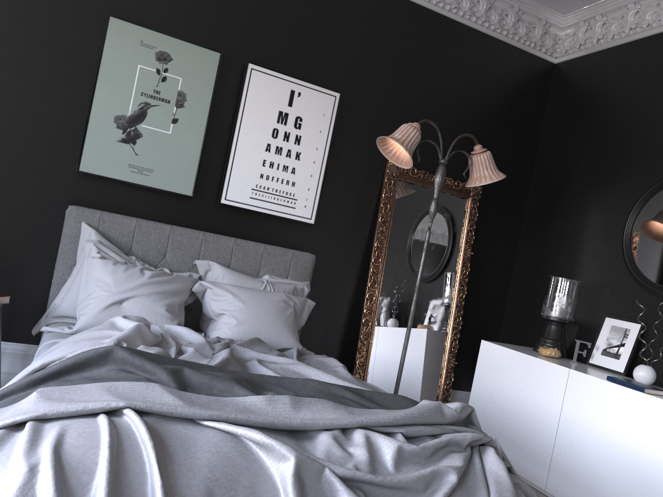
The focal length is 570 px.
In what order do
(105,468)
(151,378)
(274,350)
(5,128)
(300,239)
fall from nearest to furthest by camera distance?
(105,468) → (151,378) → (274,350) → (5,128) → (300,239)

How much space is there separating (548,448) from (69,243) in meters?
3.47

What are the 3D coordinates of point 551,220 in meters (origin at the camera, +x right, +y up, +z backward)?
(1.97, 0.35, -5.13)

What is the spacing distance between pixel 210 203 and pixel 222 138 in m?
0.49

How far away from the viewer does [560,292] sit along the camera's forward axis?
4537 mm

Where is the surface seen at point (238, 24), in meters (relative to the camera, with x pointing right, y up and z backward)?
(-0.68, 1.73, -4.22)

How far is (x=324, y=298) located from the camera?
4.68 metres

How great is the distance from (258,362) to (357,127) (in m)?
2.50

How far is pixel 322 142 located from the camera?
451 cm

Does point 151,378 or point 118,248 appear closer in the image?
point 151,378

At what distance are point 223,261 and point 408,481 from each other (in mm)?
2579

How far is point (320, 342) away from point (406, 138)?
1790 mm

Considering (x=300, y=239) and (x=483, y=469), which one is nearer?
(x=483, y=469)

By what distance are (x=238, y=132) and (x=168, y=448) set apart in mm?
2931

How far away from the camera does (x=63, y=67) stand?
3.78m

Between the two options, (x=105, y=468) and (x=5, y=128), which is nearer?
(x=105, y=468)

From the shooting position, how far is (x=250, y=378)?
2428 mm

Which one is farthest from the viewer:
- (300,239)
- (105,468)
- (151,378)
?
(300,239)

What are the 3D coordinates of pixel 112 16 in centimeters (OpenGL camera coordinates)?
(-146, 162, -382)

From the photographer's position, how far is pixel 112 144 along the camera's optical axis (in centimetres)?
389

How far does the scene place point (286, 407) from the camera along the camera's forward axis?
2.16 m

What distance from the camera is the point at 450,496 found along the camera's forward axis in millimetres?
1966

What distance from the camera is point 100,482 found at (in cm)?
151
